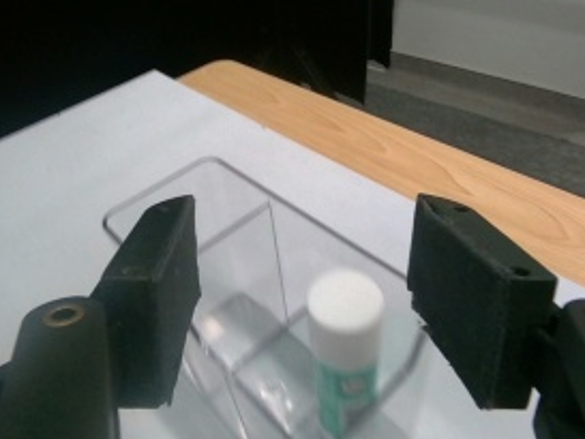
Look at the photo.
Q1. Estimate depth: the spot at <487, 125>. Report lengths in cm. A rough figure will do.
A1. Approximately 155cm.

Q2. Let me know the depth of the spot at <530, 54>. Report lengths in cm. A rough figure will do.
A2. About 150cm.

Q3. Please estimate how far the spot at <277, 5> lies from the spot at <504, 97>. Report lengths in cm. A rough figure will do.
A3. Looks like 87cm.

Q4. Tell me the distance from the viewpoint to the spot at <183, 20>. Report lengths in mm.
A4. 1025mm.

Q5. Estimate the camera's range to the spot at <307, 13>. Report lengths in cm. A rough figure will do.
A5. 123cm from the camera.

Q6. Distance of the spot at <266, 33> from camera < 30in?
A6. No.

